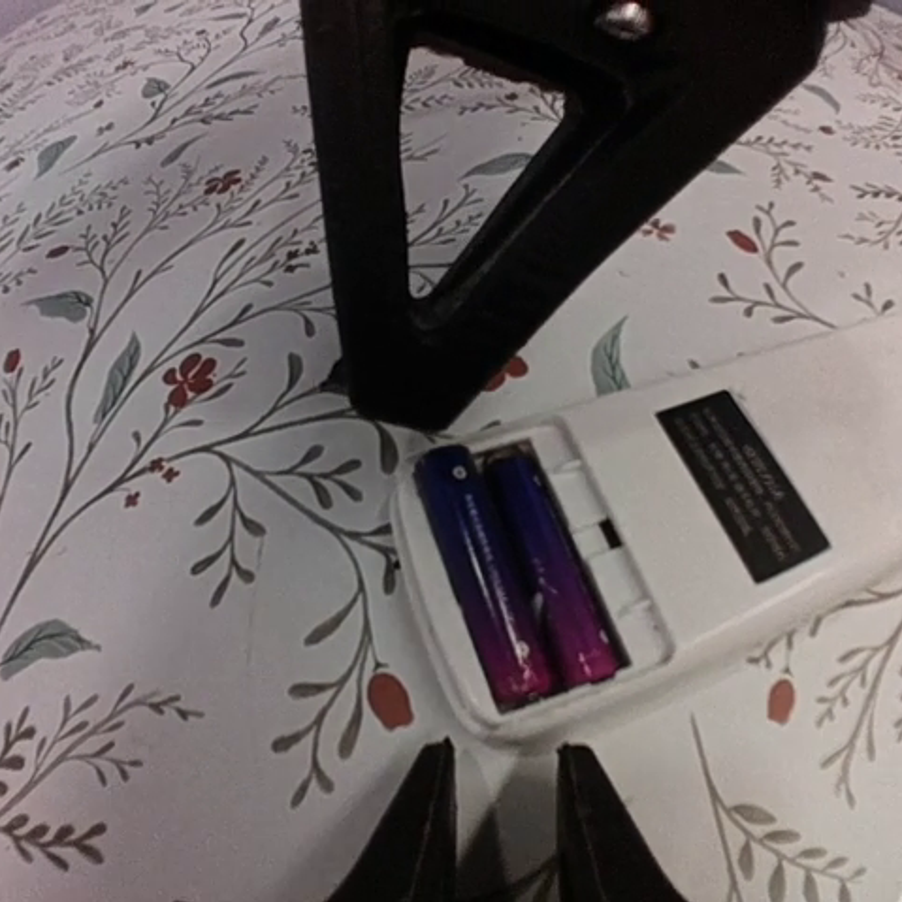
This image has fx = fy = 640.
Check the distance from my fingertips to the small black label at (x=776, y=535). Measure in centimetres.
Approximately 6.0 cm.
